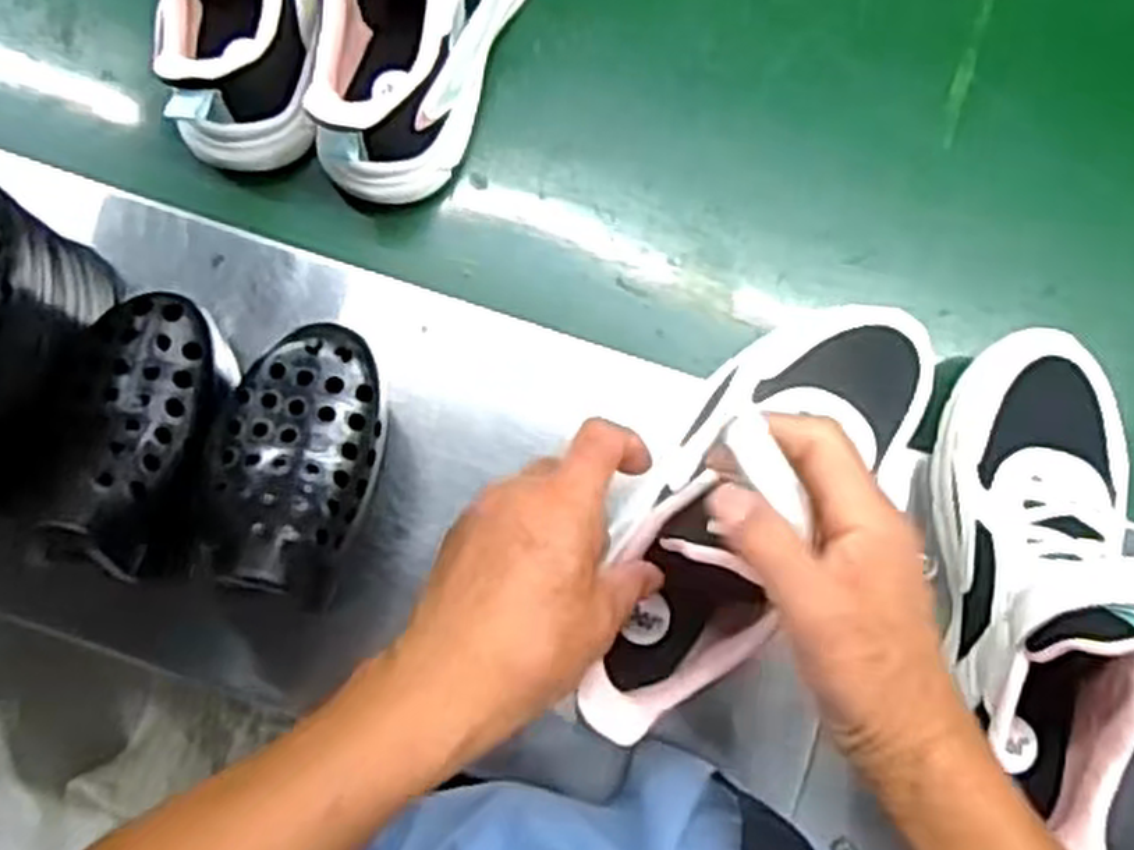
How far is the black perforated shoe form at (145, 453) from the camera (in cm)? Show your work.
Opposite edges: (182, 295), (88, 564)
Physical span ~ 12.8 cm
Span in pixels = sqrt((182 - 88)**2 + (564 - 295)**2) = 285 px
Focal length ~ 1090 px
Distance = focal length * physical span / span in pixels = 1090 * 12.8 / 285 = 49.0 cm
